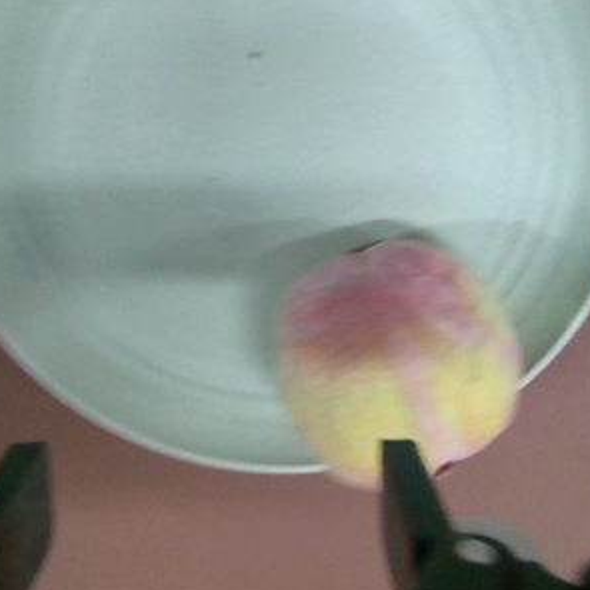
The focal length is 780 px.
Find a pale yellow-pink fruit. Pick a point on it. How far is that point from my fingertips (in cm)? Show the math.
Where the fingertips would meet: at (213, 470), depth ≈ 16.4 cm
Pale yellow-pink fruit: at (401, 355), depth ≈ 21.9 cm
Ahead = object depth − fingertip depth = 21.9 − 16.4 = 5.5 cm
Right of the fingertips ≈ 4.9 cm
Down from the fingertips ≈ -1.3 cm
Total distance = √(ahead² + right² + down²) = √(5.5² + 4.9² + (-1.3)²) = 7.5 cm
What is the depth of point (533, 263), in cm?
26.6
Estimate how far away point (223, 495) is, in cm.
32.5
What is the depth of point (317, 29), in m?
0.250
